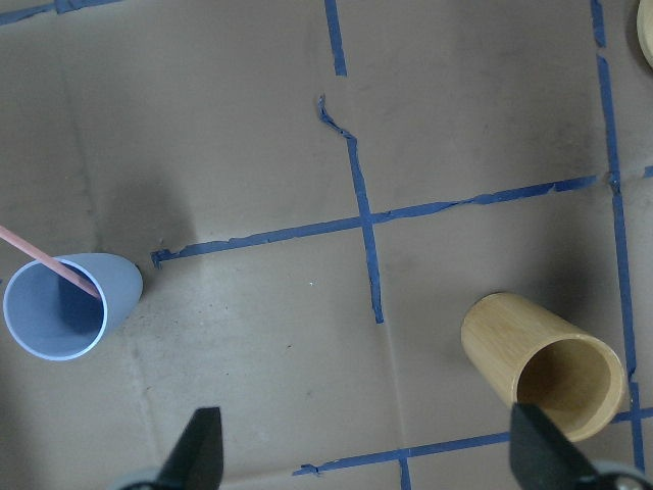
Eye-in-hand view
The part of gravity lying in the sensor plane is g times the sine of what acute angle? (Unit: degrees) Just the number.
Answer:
8
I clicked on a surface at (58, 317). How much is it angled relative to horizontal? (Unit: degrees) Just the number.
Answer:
84
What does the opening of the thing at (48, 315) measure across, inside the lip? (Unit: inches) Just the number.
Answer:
2.8
